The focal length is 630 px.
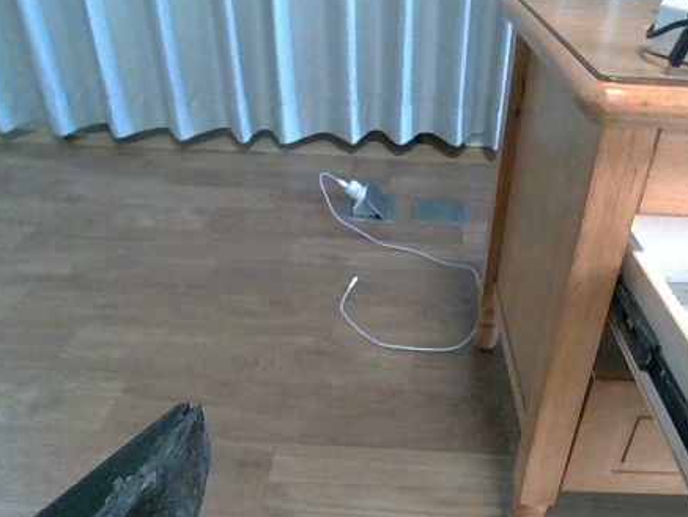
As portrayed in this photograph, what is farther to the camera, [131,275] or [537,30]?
[131,275]

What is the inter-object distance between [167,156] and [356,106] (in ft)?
1.722

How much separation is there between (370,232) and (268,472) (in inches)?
26.94

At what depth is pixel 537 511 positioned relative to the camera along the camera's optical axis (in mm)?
628

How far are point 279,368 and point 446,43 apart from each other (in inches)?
41.67

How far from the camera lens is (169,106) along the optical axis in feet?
5.726

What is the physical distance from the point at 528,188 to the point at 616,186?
0.248m

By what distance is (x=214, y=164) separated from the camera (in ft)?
5.562

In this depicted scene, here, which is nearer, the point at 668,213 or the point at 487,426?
the point at 668,213

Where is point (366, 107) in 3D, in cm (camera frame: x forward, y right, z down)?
(175.8, 6.4, -41.1)

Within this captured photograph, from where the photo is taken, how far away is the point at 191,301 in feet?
3.697

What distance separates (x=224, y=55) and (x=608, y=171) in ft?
4.648

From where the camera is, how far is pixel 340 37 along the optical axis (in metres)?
1.635

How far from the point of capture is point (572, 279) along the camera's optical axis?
0.466 meters

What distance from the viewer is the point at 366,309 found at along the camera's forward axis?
1098mm

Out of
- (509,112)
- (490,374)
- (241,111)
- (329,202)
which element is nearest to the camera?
(509,112)

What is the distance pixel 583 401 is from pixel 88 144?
1650mm

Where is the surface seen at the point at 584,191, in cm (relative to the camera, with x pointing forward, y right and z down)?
(43.8, 17.1, -4.8)

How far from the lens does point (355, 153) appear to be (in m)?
1.791

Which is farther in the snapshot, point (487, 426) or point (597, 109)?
point (487, 426)

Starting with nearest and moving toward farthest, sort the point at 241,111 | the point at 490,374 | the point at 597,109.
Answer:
the point at 597,109, the point at 490,374, the point at 241,111

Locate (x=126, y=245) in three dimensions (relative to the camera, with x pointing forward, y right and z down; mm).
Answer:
(1311, -437, -25)

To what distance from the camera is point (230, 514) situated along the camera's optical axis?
2.383 ft
